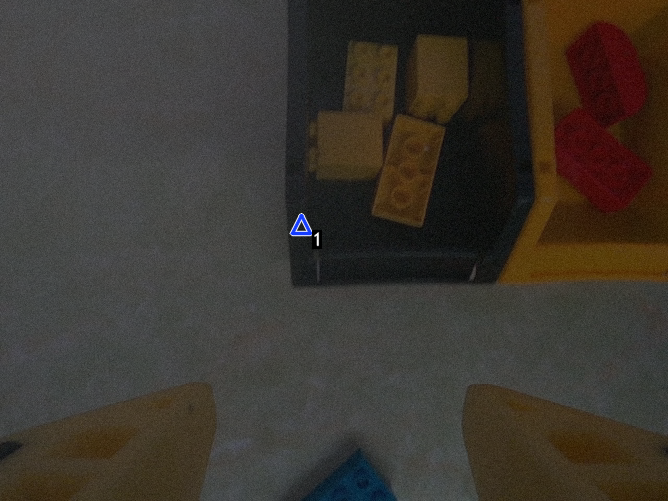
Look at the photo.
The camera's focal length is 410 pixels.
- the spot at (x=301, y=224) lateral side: Left
